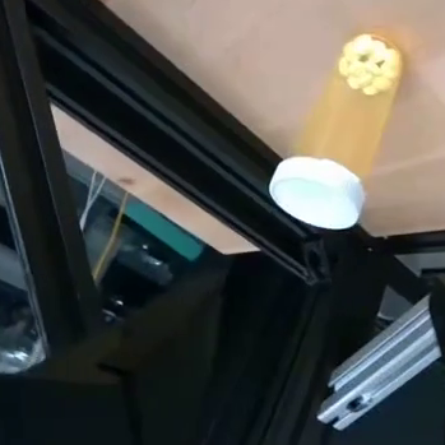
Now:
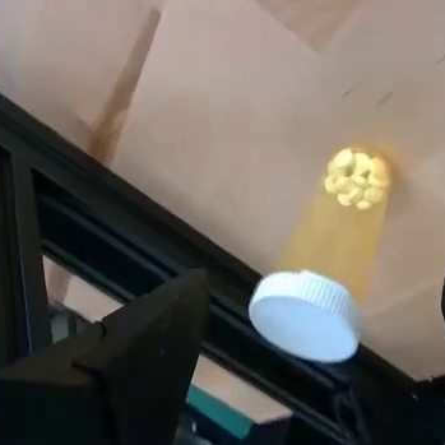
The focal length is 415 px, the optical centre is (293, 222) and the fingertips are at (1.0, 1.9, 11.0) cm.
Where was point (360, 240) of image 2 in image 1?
[366, 125]
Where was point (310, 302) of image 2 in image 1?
[327, 187]
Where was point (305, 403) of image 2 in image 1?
[278, 247]
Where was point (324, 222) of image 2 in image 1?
[336, 104]
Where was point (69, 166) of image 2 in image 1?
out of view
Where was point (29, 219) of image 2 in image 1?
[31, 59]
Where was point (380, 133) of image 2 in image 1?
[401, 22]
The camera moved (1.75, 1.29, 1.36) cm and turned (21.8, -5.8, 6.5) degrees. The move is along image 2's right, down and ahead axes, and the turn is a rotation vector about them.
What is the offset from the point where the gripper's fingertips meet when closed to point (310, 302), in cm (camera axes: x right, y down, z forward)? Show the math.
Same point in image 1: (327, 187)
Lens distortion: small
With the camera's turn undone = (327, 187) rotated by (-21.8, 5.8, -6.5) degrees = (377, 343)
Disparity in x = 377 - 310 = 67 px
Pixels from centre = 377 - 293 = 84 px
Depth = (focal length · move right - pixels from centre · move ahead) / disparity = (415 · 1.75 - 84 · 1.36) / 67 = (726.25 - 114.24) / 67 = 612.01 / 67 = 9.1 cm
Right of the camera = (x - centre x) · depth / focal length = (310 - 293) · 9.1 / 415 = 0.4 cm
Down from the camera = (y - centre y) · depth / focal length = (302 - 222) · 9.1 / 415 = 1.8 cm
Offset = (right, down, depth) - fingertips = (0.4, 1.8, 9.1) - (1.0, 1.9, 11.0) = (-0.6, -0.1, -1.9) cm
Is that point where the fingertips would close? yes
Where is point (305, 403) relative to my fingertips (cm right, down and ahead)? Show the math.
Same point in image 1: (278, 247)
Lens distortion: small
With the camera's turn undone = (278, 247) rotated by (-21.8, 5.8, -6.5) degrees = (334, 417)
Disparity in x = 334 - 305 = 29 px
Pixels from centre = 334 - 293 = 41 px
Depth = (focal length · move right - pixels from centre · move ahead) / disparity = (415 · 1.75 - 41 · 1.36) / 29 = (726.25 - 55.76) / 29 = 670.49 / 29 = 23.1 cm
Right of the camera = (x - centre x) · depth / focal length = (305 - 293) · 23.1 / 415 = 0.7 cm
Down from the camera = (y - centre y) · depth / focal length = (403 - 222) · 23.1 / 415 = 10.1 cm
Offset = (right, down, depth) - fingertips = (0.7, 10.1, 23.1) - (1.0, 1.9, 11.0) = (-0.3, 8.2, 12.1) cm
Is that point where the fingertips would close? no
